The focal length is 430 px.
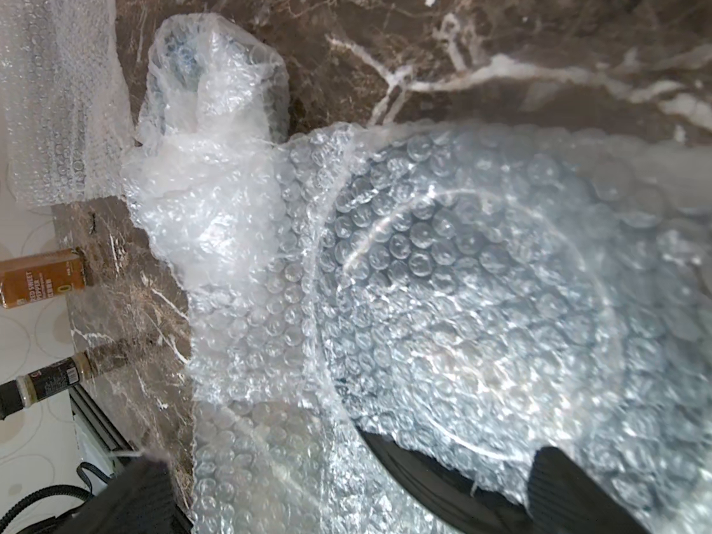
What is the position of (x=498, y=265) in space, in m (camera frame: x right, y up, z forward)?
(0.049, 0.001, 0.149)

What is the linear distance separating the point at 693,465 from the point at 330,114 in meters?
0.18

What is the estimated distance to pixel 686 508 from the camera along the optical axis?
0.425 feet

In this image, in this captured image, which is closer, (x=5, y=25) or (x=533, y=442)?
(x=533, y=442)

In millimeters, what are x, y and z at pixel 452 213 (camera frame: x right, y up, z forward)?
(35, 19, 155)

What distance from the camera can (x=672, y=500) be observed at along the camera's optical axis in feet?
0.42

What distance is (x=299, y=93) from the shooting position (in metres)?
0.21

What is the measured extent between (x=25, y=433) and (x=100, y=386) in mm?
214

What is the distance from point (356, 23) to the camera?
0.597 feet

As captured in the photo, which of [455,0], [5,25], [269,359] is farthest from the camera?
[5,25]

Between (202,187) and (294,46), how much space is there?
8.5 centimetres

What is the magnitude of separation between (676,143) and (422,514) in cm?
19.0

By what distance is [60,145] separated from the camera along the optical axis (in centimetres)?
44.5

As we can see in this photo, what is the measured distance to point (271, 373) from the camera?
23.1cm

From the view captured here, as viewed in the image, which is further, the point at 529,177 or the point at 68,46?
the point at 68,46

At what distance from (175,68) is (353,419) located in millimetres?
211

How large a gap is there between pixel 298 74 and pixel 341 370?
14.1 cm

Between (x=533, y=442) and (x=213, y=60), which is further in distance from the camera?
(x=213, y=60)

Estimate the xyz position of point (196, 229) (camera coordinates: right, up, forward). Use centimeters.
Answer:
(-9.0, 2.0, 24.0)

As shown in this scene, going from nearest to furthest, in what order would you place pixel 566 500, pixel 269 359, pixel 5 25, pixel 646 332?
pixel 566 500, pixel 646 332, pixel 269 359, pixel 5 25

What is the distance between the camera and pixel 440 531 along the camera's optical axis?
220mm

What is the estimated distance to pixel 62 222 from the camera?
55.8 centimetres

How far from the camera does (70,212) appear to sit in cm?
52.8
